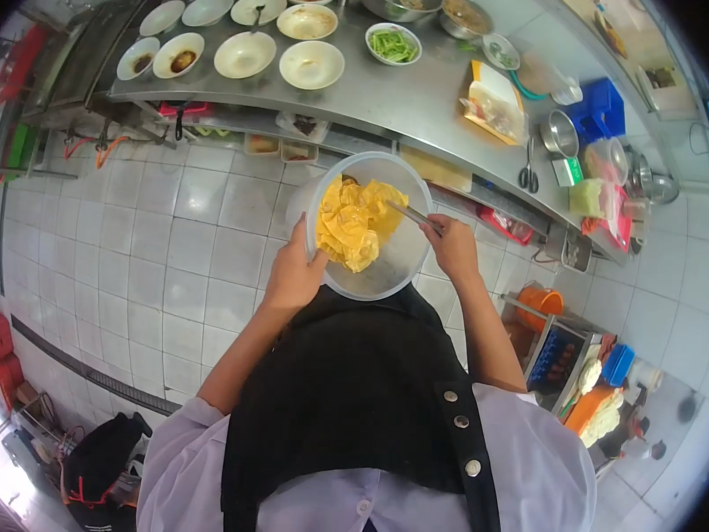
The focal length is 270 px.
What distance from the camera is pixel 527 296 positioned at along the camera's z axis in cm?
174.6

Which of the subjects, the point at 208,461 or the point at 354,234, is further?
the point at 354,234

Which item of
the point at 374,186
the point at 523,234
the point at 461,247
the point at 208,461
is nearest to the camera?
the point at 208,461

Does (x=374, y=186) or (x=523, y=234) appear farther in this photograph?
(x=523, y=234)

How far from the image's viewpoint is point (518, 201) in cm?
108.1

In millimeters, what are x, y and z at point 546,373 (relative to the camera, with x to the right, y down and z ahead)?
(1115, 595, 1188)

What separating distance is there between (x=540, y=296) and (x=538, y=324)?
292mm

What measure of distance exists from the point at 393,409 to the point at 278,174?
1.40 m

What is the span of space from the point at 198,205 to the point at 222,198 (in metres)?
0.16

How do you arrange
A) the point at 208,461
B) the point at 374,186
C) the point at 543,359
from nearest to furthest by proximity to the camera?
the point at 208,461 < the point at 374,186 < the point at 543,359

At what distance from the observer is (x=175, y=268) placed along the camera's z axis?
4.605 feet

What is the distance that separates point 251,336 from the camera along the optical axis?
37.7 cm

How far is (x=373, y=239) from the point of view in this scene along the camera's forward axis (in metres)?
0.69

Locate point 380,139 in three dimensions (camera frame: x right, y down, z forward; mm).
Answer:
(104, -472, 942)

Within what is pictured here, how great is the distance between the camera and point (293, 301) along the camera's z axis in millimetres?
390

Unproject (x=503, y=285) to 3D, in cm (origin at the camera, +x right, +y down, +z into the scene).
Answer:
(110.1, 13.6, 179.2)

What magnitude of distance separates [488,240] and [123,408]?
322.9cm

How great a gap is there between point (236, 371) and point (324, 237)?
37.8cm

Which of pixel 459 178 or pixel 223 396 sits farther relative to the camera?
pixel 459 178

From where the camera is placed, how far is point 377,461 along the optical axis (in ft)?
0.54

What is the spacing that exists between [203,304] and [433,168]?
4.707 feet

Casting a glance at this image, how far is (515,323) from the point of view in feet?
5.70

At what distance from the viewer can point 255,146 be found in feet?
3.75
